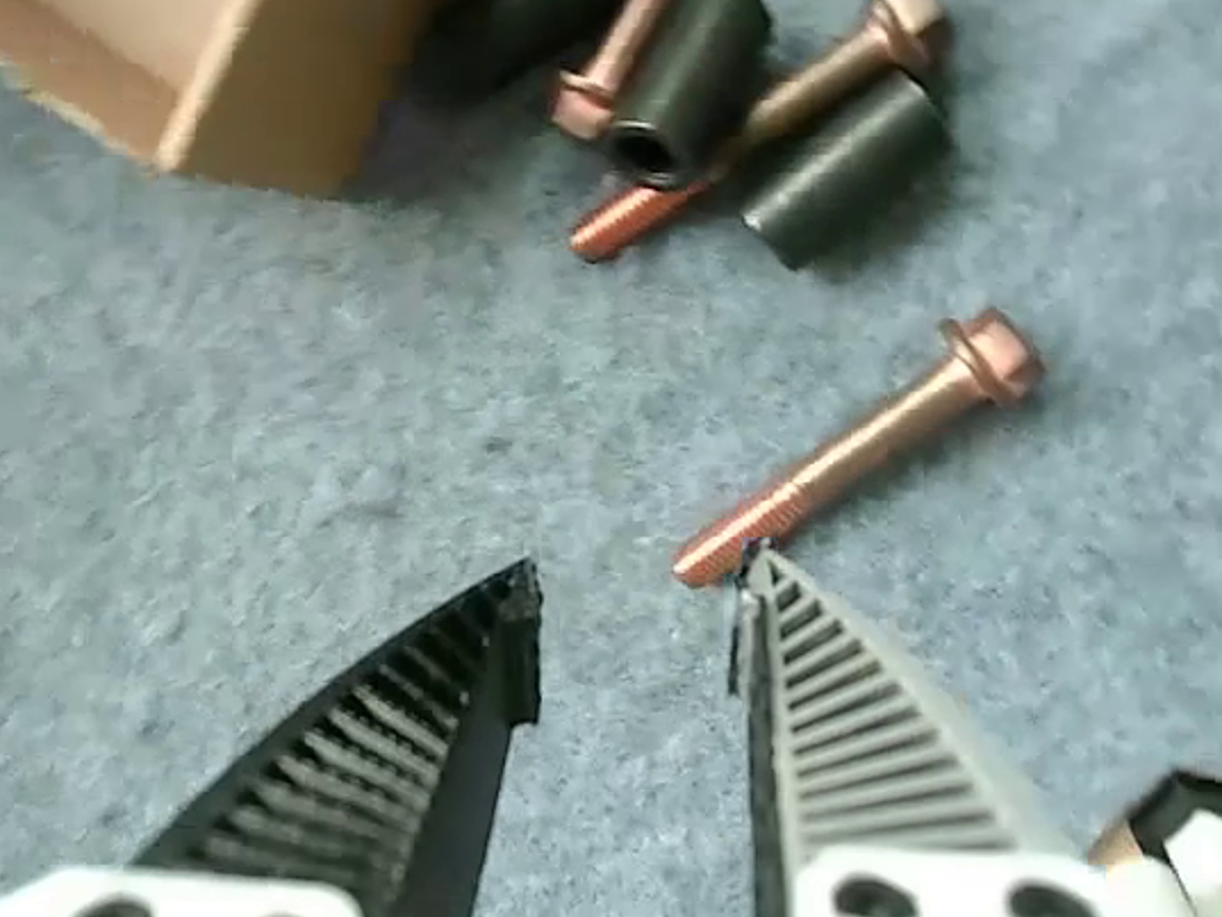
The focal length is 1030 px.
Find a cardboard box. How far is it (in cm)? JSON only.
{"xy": [224, 28], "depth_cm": 16.2}
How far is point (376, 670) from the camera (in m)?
0.107
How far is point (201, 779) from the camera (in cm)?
24.4
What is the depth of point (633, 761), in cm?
21.0
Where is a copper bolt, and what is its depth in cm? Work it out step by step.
Position in the image: (993, 365)
Edges: (707, 526), (1023, 335)
Size in the image = √((1023 − 707)² + (526 − 335)²) = 369 px
True size ≈ 6.5 cm
Depth = focal length × true size ÷ size in the image = 1030 × 6.5 ÷ 369 = 18.1 cm
